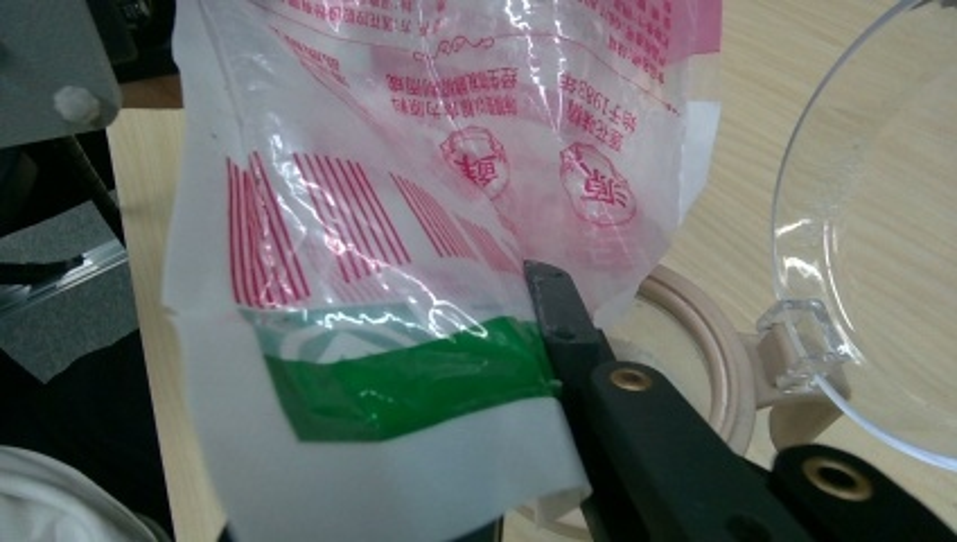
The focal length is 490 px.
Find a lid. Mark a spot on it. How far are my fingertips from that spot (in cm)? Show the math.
Where the fingertips would meet: at (516, 299), depth ≈ 11.2 cm
Lid: at (899, 98), depth ≈ 9.8 cm
Ahead = object depth - fingertip depth = 9.8 - 11.2 = -1.4 cm
Right of the fingertips ≈ 7.6 cm
Down from the fingertips ≈ -4.1 cm
Straight-line distance = √(ahead² + right² + down²) = √((-1.4)² + 7.6² + (-4.1)²) = 8.7 cm
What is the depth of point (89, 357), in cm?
38.3
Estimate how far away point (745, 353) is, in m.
0.129
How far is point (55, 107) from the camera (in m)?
0.078
